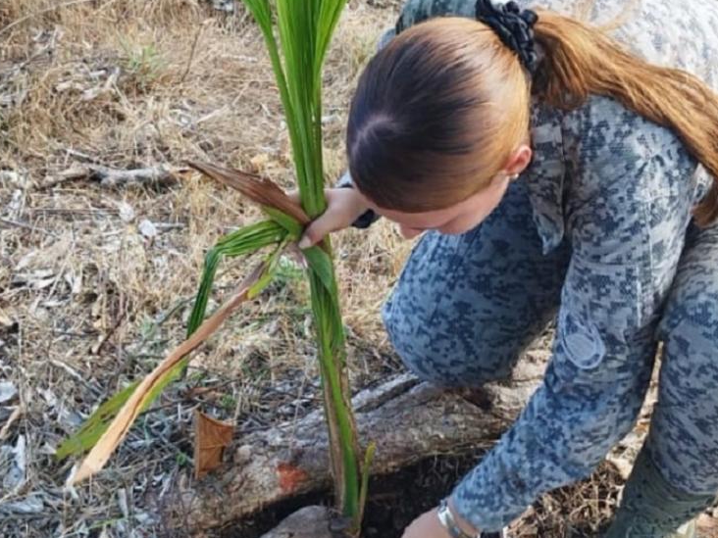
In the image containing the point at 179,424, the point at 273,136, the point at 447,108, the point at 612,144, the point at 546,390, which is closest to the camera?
the point at 447,108

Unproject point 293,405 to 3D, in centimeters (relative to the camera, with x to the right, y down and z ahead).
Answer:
(-11, 23, 171)

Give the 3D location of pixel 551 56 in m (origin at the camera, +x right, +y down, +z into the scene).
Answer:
(0.20, -0.22, 1.07)

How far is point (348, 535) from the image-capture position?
4.93 ft

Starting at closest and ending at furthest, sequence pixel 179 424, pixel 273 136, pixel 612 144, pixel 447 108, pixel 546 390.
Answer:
pixel 447 108, pixel 612 144, pixel 546 390, pixel 179 424, pixel 273 136

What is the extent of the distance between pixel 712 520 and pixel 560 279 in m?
0.50

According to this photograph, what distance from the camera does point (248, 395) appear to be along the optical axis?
1698mm

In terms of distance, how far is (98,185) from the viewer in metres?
2.12

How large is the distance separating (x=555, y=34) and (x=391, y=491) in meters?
0.88

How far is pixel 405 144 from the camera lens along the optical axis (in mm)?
1001

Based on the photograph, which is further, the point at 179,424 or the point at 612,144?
the point at 179,424

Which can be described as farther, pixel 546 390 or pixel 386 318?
pixel 386 318

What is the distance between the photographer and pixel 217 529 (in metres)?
1.53

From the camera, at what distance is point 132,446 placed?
5.30 ft

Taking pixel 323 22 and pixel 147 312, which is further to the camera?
pixel 147 312

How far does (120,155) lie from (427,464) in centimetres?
99

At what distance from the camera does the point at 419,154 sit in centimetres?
101

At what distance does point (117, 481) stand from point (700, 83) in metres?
1.01

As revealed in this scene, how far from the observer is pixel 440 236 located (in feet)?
5.43

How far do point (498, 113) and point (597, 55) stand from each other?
165mm

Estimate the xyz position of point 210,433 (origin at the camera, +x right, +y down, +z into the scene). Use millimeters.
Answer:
(-218, 242, 1498)

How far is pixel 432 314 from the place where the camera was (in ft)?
5.37

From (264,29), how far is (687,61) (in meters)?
0.50
